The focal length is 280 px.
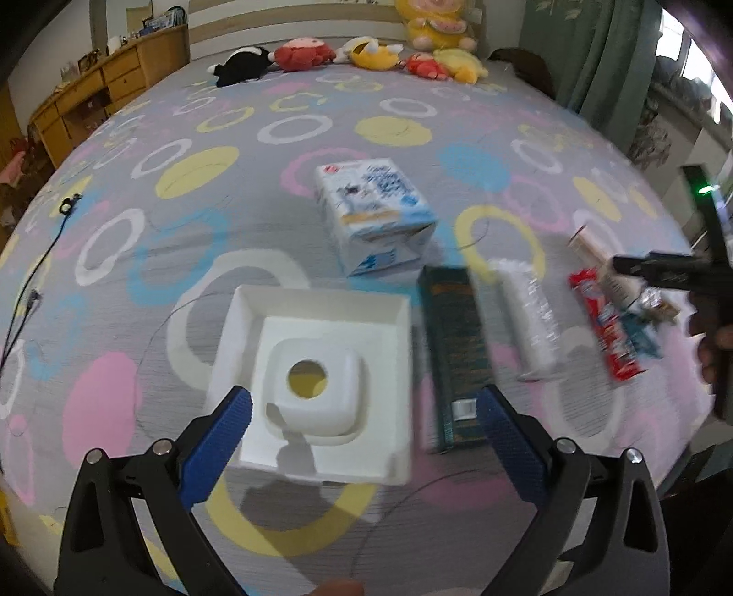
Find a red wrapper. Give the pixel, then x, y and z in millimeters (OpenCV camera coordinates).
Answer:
(605, 326), at (202, 15, 170)

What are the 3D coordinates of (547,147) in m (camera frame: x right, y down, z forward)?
(0.353, -0.309, 0.389)

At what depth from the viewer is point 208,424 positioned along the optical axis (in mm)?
77

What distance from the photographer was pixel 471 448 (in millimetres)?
138

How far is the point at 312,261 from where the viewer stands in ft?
0.66

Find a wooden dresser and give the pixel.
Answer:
[96, 96]

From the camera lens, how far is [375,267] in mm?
196

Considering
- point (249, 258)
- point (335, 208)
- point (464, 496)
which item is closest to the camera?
point (464, 496)

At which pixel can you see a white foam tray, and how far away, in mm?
(321, 385), 148 mm

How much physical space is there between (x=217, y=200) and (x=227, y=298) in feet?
0.41

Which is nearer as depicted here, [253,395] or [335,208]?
[253,395]

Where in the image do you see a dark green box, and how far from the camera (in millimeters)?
(454, 358), 149 millimeters

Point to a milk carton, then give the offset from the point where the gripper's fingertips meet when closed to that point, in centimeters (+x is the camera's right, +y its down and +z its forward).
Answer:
[374,216], offset (0.7, -9.3, 4.0)

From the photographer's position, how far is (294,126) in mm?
327

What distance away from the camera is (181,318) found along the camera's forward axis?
170 mm

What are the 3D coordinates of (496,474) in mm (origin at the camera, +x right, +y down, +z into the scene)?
(77, 96, 130)

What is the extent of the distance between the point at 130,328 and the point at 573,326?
35.7 centimetres

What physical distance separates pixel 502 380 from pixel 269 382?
0.14 metres

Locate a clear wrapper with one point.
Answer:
(527, 321)

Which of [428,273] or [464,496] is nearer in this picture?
[464,496]

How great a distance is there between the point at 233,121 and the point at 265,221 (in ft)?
0.96

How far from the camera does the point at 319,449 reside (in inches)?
5.35

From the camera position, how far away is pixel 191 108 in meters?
0.42
